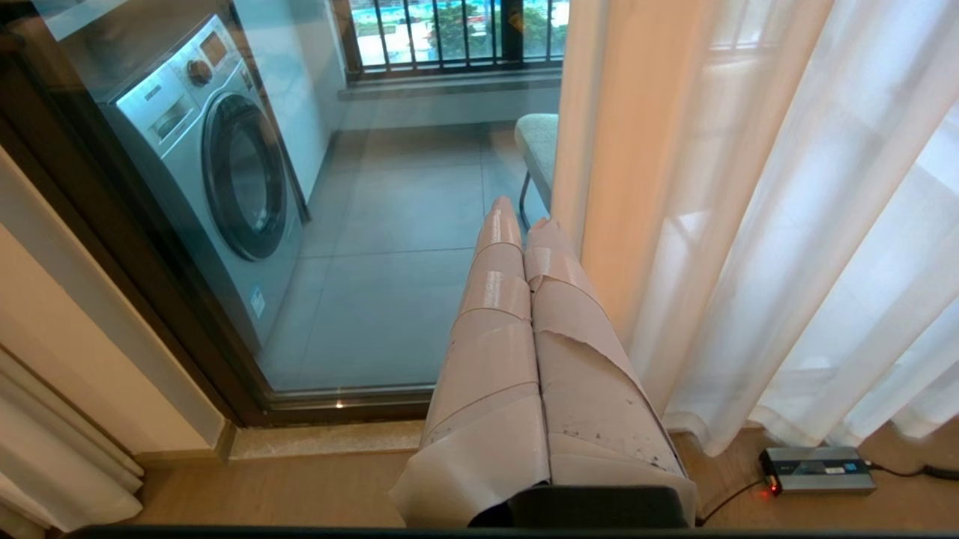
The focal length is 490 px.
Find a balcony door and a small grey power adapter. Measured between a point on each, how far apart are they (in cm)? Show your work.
Balcony door: pixel (389, 247), depth ≈ 94.4 cm
Small grey power adapter: pixel (817, 471), depth ≈ 116.4 cm
Gap in the image plane ≈ 111.9 cm
Depth gap = 116.4 - 94.4 = 22.0 cm
Total distance = √(gap in the image plane² + depth gap²) = √(111.9² + 22.0²) = 114.0 cm
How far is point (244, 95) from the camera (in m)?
0.722
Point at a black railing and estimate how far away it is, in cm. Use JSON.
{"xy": [450, 33], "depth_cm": 65.9}
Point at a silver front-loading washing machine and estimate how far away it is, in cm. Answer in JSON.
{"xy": [217, 165], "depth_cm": 81.2}
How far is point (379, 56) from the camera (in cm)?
68.4
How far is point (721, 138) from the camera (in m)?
0.601
